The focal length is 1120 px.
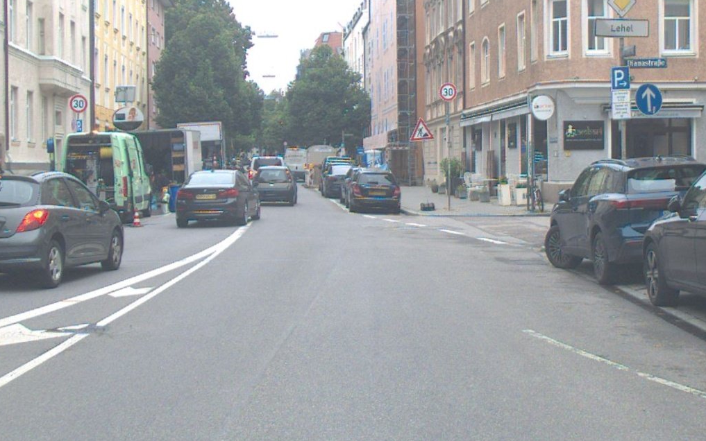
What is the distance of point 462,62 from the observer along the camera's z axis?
56966 mm

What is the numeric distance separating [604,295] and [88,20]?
50531mm

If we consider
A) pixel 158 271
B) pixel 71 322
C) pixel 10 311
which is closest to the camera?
pixel 71 322

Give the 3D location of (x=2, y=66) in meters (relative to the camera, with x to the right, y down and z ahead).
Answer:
(-13.00, -5.44, 41.60)

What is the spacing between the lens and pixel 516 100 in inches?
1703

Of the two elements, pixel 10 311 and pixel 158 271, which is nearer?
pixel 10 311

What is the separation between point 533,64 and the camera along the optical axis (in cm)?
3839

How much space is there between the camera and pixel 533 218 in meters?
32.6

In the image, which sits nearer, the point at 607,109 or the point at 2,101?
the point at 607,109

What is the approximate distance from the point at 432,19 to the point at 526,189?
29.9m

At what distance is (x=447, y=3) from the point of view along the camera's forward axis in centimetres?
6014

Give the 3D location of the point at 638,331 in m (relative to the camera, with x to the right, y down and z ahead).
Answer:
(2.76, 1.02, 10.83)

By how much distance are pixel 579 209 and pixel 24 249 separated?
7.86 m

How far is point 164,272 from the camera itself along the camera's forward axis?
55.8 ft

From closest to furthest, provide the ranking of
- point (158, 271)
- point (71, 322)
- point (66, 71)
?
1. point (71, 322)
2. point (158, 271)
3. point (66, 71)

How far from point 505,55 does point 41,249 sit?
34427 mm

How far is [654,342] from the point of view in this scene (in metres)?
10.2

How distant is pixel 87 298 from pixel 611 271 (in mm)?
6853

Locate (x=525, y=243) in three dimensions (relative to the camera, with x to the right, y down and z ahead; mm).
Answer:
(3657, 446, 23670)

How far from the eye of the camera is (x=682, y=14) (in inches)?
1483

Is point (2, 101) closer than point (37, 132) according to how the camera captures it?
Yes

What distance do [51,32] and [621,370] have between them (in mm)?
43020

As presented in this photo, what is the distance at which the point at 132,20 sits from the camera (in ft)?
259
